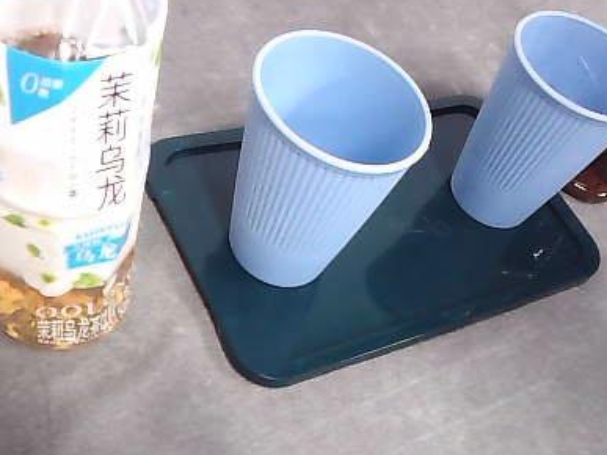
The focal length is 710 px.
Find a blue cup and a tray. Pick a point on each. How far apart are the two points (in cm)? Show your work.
Blue cup: at (537, 143), depth ≈ 39.0 cm
Tray: at (424, 270), depth ≈ 41.9 cm
Gap in the image plane ≈ 8.8 cm
Depth gap = 41.9 − 39.0 = 2.9 cm
Total distance = √(gap in the image plane² + depth gap²) = √(8.8² + 2.9²) = 9.3 cm
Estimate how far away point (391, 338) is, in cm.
38.5
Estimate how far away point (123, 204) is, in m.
0.26
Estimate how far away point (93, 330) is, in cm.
32.2
